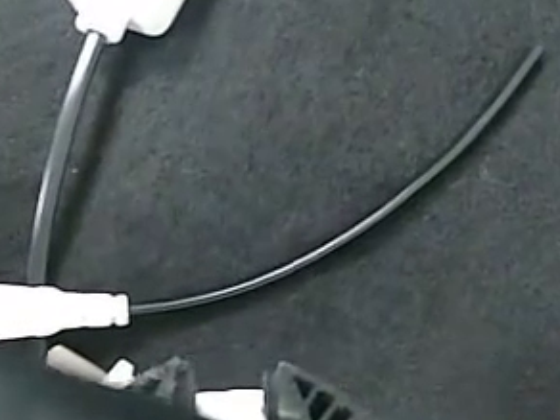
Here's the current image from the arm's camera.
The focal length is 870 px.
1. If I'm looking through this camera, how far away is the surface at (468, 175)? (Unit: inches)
around 8.9 inches
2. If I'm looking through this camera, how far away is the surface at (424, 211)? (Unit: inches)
around 8.8 inches
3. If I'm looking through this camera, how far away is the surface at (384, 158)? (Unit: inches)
around 9.0 inches
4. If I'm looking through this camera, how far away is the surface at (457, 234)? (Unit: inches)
around 8.7 inches
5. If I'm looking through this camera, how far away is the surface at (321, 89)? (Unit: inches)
around 9.2 inches
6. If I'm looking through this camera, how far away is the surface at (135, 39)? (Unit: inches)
around 9.5 inches
